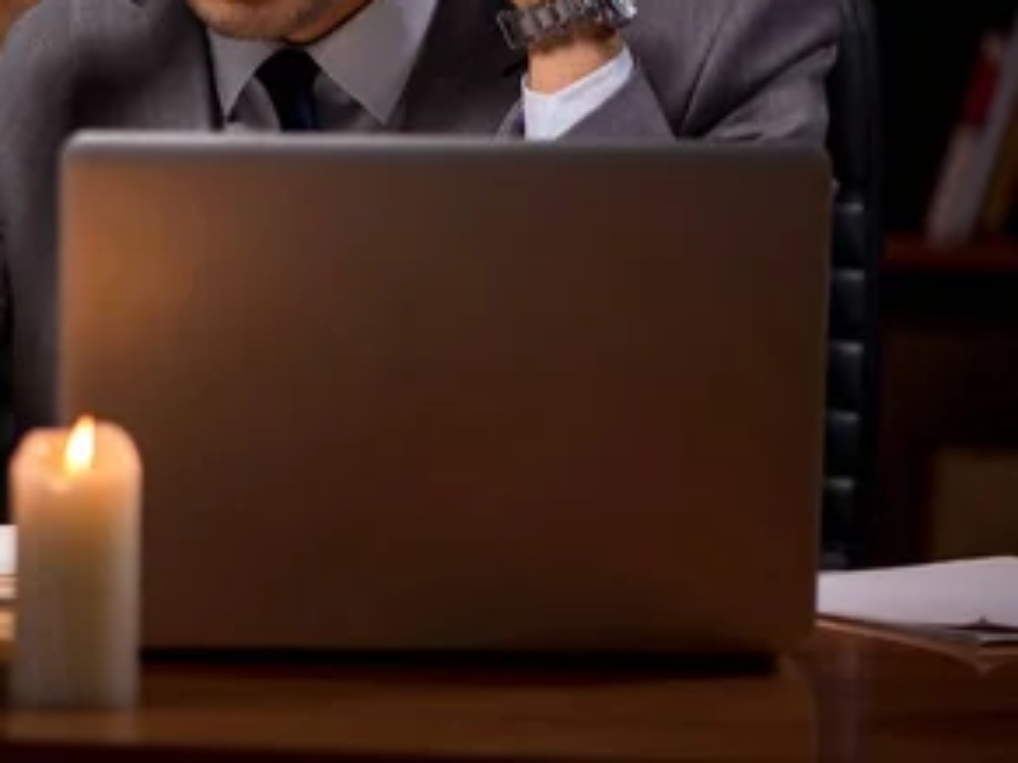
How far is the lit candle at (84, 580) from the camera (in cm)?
184.8
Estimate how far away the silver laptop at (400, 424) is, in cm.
189.4
